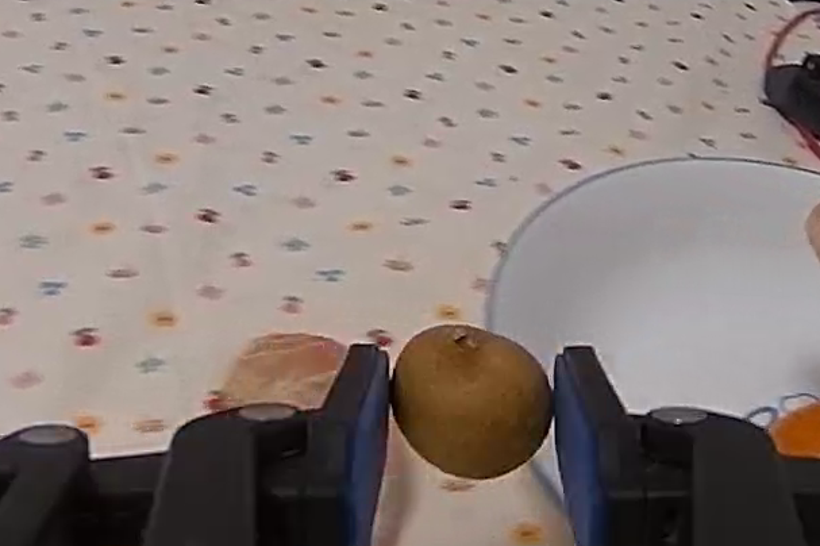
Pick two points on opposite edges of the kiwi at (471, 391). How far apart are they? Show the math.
Real span ≈ 2.4 cm
Edges: (471, 326), (471, 479)
Span in the image = 479 - 326 = 153 px
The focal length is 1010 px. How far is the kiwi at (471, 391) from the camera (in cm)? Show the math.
Distance = focal length · real span / span in the image = 1010 · 2.4 / 153 = 15.8 cm
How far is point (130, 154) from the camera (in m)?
0.35
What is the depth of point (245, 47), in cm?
43.8
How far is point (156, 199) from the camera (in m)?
0.33
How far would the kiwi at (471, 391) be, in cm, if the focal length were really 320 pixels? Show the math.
Distance = focal length · real span / span in the image = 320 · 2.4 / 153 = 5.0 cm
